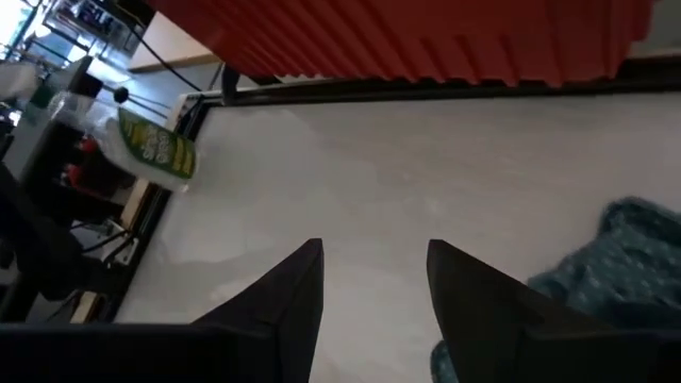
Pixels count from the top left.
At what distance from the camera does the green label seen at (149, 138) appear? approx. 0.515 meters
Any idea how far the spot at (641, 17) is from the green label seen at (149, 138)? approx. 0.564 meters
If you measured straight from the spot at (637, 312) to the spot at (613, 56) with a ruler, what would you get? approx. 0.167 meters
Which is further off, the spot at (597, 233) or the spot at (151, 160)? the spot at (151, 160)
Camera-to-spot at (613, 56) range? approx. 0.230 meters
